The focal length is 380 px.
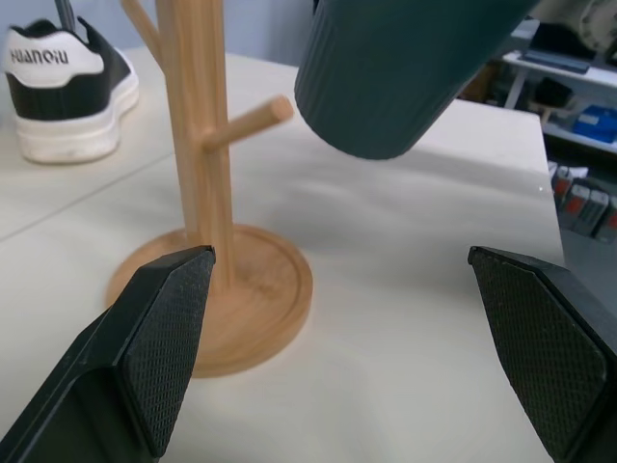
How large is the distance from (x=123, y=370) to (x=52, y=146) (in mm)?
379

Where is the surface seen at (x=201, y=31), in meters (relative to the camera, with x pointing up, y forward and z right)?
(0.081, 0.153, -0.043)

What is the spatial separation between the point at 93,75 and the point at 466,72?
348 mm

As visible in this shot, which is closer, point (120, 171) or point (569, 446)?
point (569, 446)

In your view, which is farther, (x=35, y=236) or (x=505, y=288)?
(x=35, y=236)

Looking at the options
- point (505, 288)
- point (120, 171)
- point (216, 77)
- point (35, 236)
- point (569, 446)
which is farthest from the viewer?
point (120, 171)

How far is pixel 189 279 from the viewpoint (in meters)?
0.083

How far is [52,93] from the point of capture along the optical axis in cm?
33.7

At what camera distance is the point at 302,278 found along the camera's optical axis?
0.251m

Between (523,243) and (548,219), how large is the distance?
6.7 cm

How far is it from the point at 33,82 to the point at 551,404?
1.373 ft

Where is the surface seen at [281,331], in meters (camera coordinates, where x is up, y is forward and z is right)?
(-0.057, 0.221, -0.015)

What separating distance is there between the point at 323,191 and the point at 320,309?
148mm

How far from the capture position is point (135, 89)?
1.636 feet

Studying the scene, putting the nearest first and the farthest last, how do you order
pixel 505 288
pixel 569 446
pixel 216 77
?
1. pixel 569 446
2. pixel 505 288
3. pixel 216 77

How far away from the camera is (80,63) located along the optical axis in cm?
34.3

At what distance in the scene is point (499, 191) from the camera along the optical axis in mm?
410

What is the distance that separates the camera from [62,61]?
0.332 m

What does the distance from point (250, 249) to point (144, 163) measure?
18.6 centimetres

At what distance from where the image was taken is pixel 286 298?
0.782ft

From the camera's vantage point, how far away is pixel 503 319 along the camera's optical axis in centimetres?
8.4

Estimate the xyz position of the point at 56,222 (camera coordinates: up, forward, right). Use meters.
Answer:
(0.007, 0.291, -0.194)

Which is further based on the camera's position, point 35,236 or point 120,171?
point 120,171
